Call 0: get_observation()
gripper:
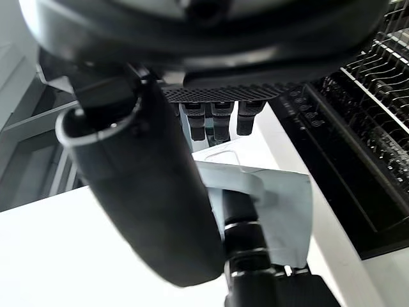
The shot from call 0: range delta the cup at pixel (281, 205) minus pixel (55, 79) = 86 mm
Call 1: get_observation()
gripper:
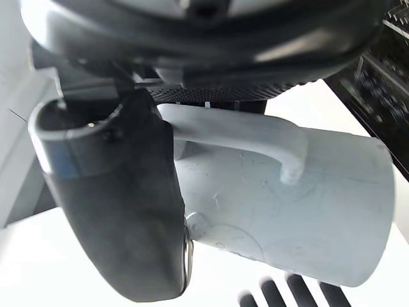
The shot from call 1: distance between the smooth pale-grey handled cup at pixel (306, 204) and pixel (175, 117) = 59 mm
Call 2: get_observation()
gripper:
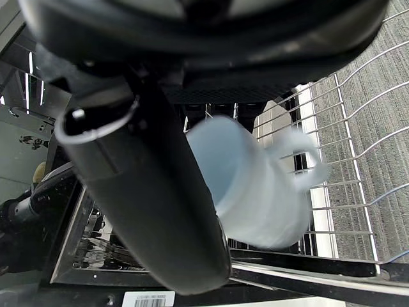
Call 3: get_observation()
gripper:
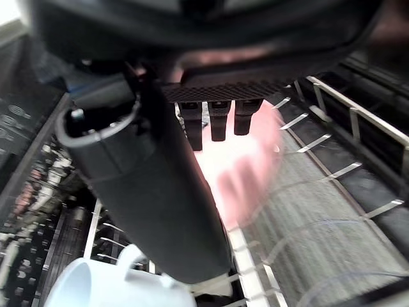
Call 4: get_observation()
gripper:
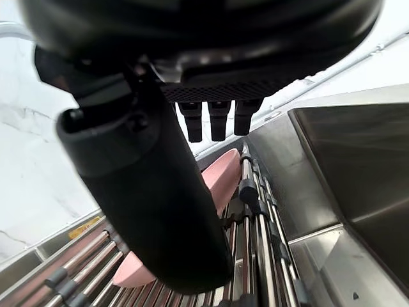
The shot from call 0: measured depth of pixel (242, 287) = 86 mm
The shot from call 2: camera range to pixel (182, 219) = 63 mm
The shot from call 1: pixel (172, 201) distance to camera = 63 mm
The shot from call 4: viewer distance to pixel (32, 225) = 645 mm
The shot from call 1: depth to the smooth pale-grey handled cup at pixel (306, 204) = 74 mm
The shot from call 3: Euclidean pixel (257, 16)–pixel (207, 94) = 32 mm
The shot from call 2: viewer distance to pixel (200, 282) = 76 mm
